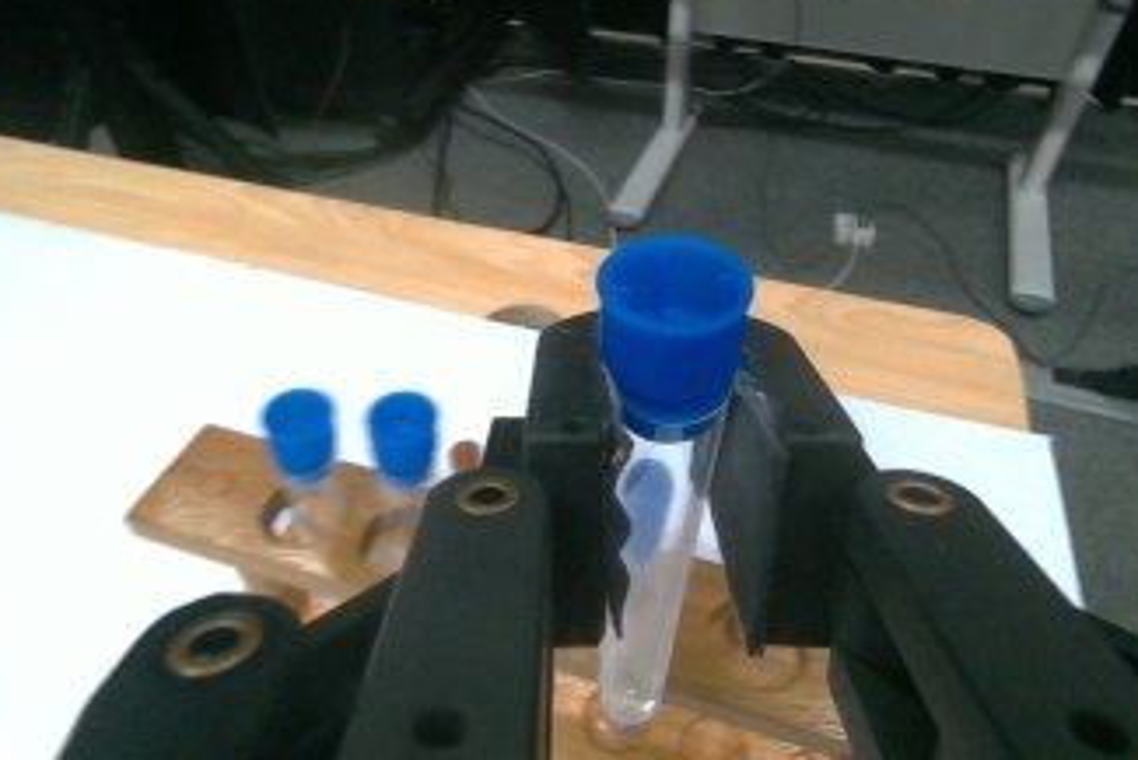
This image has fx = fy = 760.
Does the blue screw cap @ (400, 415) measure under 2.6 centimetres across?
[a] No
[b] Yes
[b] Yes
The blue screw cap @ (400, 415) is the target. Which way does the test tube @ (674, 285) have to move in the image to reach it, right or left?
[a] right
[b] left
[b] left
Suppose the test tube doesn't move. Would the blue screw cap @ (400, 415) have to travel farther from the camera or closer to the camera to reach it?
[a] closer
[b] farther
[a] closer
